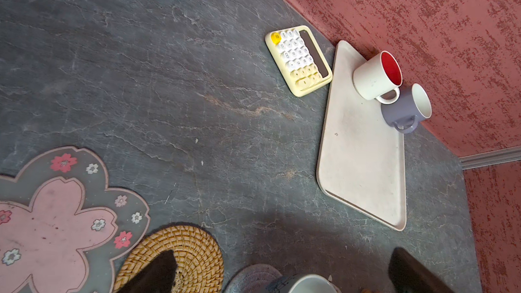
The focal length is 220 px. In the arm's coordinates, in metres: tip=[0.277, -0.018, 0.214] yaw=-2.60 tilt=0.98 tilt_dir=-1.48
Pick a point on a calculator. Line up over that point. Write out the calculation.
Calculator: at (298, 56)
Spot straight below the gripper: (183, 244)
Error right in the image ≈ 0.160 m
Error up in the image ≈ 0.309 m
Image right, in the arm's axes = (cos(yaw), sin(yaw)) = (cos(-2.60), sin(-2.60)) = (-0.857, -0.516)
Image up, in the arm's axes = (-sin(yaw), cos(yaw)) = (0.516, -0.857)
Move = error right · image right + error up · image up = 0.160 · (-0.857, -0.516) + 0.309 · (0.516, -0.857) = (0.022, -0.347) m
New position = tip + move = (0.277, -0.018) + (0.022, -0.347) = (0.299, -0.365) m
Distance to move = √(0.022² + (-0.347)²) = 0.348 m
Lined up already (within 0.02 m)? 0.348 ≥ 0.02, so no
